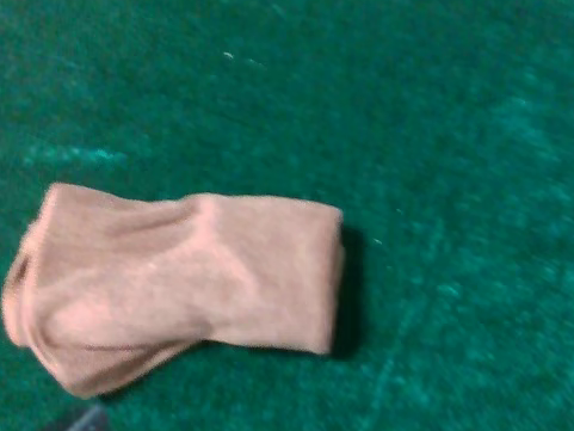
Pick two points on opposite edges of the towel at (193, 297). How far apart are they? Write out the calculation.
True size ≈ 17.5 cm
Edges: (4, 285), (335, 307)
Apparent size = √((335 − 4)² + (307 − 285)²) = 332 px
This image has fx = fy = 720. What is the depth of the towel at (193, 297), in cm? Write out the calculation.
Distance = focal length × true size / apparent size = 720 × 17.5 / 332 = 38.0 cm
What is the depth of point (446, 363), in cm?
41.5
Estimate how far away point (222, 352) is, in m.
0.412
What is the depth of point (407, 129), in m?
0.416
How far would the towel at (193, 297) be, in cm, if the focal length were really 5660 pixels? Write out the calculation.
Distance = focal length × true size / apparent size = 5660 × 17.5 / 332 = 298.3 cm
